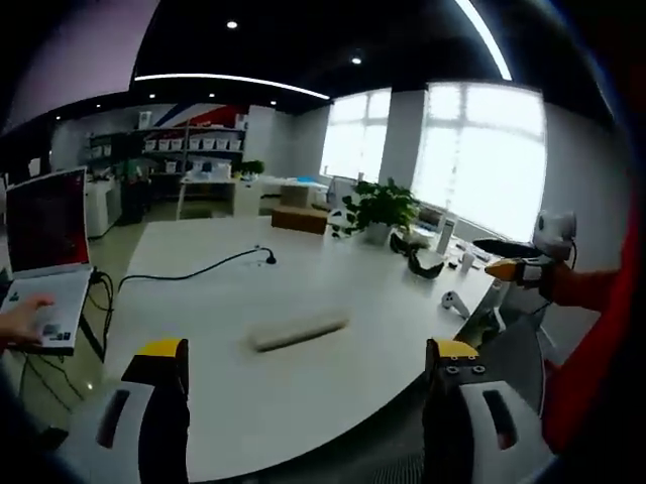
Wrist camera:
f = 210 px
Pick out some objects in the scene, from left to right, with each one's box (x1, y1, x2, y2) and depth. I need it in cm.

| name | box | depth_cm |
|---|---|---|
| white storage bin | [171, 138, 183, 151] | 427.9 |
| white storage bin | [203, 138, 215, 150] | 464.9 |
| brown cardboard box | [272, 206, 328, 235] | 113.8 |
| green potted plant | [333, 178, 419, 245] | 110.2 |
| white bottle | [436, 213, 457, 255] | 113.4 |
| white vr controller | [441, 290, 470, 319] | 62.1 |

